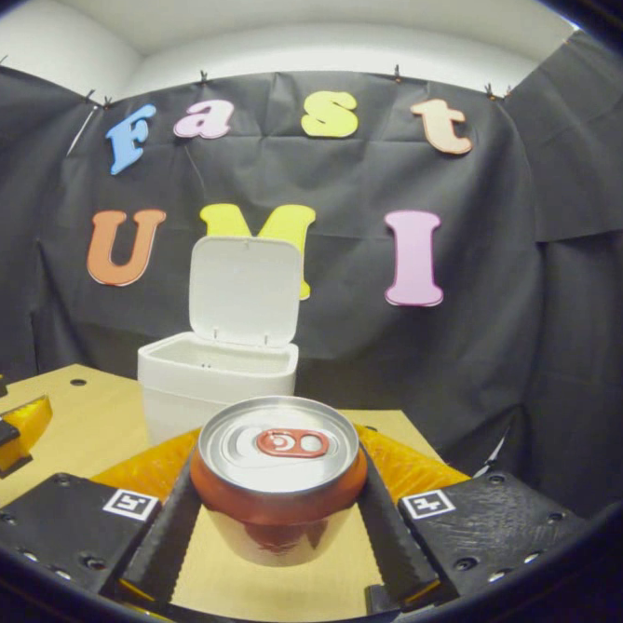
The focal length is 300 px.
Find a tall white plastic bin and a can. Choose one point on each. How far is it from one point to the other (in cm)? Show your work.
Tall white plastic bin: at (260, 263), depth: about 48.3 cm
Can: at (276, 458), depth: about 8.9 cm
Difference in the image plane: about 13.4 cm
Depth difference = 48.3 - 8.9 = 39.4 cm
Distance = sqrt(difference in the image plane^2 + depth difference^2) = sqrt(13.4^2 + 39.4^2) = 41.6 cm
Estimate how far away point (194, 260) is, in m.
0.488
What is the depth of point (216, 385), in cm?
31.9
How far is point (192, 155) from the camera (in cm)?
88.7
